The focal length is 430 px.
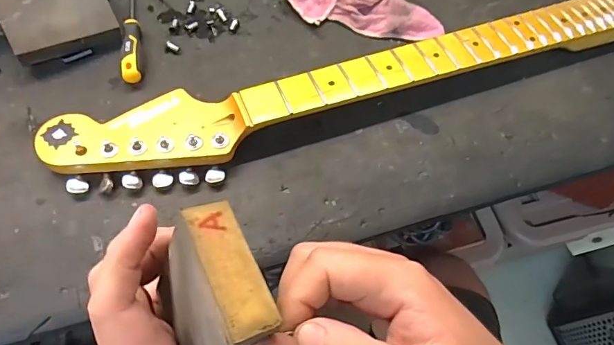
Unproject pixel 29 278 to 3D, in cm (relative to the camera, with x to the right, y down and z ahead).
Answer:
(-22.6, 8.6, 34.0)

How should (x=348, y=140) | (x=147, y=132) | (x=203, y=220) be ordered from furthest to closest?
(x=348, y=140)
(x=147, y=132)
(x=203, y=220)

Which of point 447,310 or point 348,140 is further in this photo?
point 348,140

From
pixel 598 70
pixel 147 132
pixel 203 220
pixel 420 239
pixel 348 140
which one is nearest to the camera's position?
pixel 203 220

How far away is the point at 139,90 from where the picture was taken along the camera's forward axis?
431mm

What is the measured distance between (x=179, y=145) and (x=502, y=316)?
1106mm

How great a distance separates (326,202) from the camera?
39.1cm

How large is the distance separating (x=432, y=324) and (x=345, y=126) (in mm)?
259

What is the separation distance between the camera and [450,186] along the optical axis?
411mm

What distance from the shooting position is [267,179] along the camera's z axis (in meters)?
0.398

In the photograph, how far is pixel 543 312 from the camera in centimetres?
112.5

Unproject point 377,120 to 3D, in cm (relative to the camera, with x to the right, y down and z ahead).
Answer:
(7.1, -5.2, 44.3)

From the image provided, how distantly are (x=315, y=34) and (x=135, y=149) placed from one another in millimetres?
236

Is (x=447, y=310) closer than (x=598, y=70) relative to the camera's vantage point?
Yes

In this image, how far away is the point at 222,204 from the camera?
0.716 feet

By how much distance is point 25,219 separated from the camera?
358 mm

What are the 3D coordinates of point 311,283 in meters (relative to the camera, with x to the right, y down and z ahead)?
(0.002, 0.056, 0.216)

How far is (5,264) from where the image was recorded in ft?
1.122

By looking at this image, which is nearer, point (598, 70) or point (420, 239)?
point (598, 70)

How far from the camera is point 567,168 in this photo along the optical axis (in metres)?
0.437

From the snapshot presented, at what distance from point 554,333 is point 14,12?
1.276m

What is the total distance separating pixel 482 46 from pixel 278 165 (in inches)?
9.67
